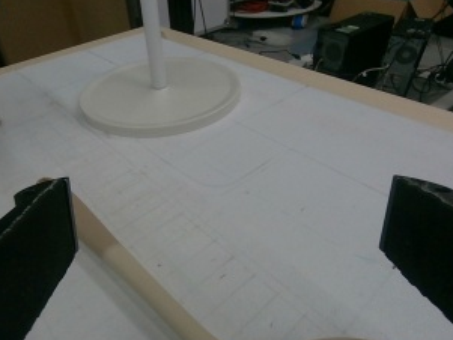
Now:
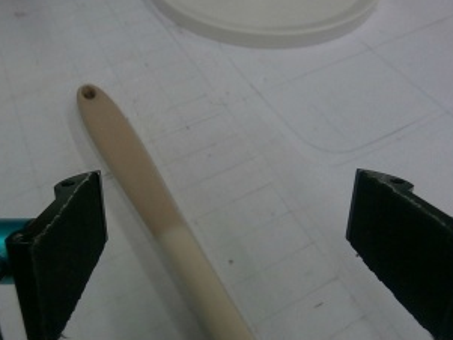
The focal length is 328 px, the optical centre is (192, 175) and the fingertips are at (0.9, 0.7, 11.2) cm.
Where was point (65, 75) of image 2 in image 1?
[25, 178]
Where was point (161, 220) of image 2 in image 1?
[103, 244]
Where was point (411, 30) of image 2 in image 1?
[263, 108]
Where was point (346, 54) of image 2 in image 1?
[223, 129]
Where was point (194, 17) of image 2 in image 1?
[116, 125]
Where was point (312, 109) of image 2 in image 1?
[204, 164]
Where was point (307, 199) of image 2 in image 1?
[207, 216]
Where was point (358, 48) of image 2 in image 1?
[231, 124]
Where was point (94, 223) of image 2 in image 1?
[60, 231]
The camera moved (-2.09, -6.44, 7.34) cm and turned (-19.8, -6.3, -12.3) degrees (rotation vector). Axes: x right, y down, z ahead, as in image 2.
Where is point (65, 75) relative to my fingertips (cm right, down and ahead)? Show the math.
In image 1: (25, 178)
Lens distortion: small
With the camera's turn undone = (25, 178) rotated by (19.8, 6.3, 12.3) degrees = (73, 30)
Parallax in y = 30 - 75 = -45 px
Pixels from centre = 30 - 175 = -145 px
Depth = (focal length * move down - pixels from centre * move ahead) / parallax = (328 * (-6.44) - (-145) * 7.34) / (-45) = (-2112.32 - (-1064.3)) / (-45) = -1048.02 / (-45) = 23.3 cm
Right of the camera = (x - centre x) * depth / focal length = (65 - 192) * 23.3 / 328 = -9.0 cm
Down from the camera = (y - centre y) * depth / focal length = (75 - 175) * 23.3 / 328 = -7.1 cm
Offset = (right, down, depth) - fingertips = (-9.0, -7.1, 23.3) - (0.9, 0.7, 11.2) = (-9.9, -7.8, 12.1) cm
Between the fingers? no
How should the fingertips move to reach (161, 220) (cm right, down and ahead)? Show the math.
In image 1: (103, 244)
Lens distortion: small
With the camera's turn undone = (103, 244) rotated by (19.8, 6.3, 12.3) degrees = (141, 114)
Parallax in y = 114 - 220 = -106 px
Pixels from centre = 114 - 175 = -61 px
Depth = (focal length * move down - pixels from centre * move ahead) / parallax = (328 * (-6.44) - (-61) * 7.34) / (-106) = (-2112.32 - (-447.74)) / (-106) = -1664.58 / (-106) = 15.7 cm
Right of the camera = (x - centre x) * depth / focal length = (161 - 192) * 15.7 / 328 = -1.5 cm
Down from the camera = (y - centre y) * depth / focal length = (220 - 175) * 15.7 / 328 = 2.2 cm
Offset = (right, down, depth) - fingertips = (-1.5, 2.2, 15.7) - (0.9, 0.7, 11.2) = (-2.4, 1.5, 4.5) cm
Between the fingers? no
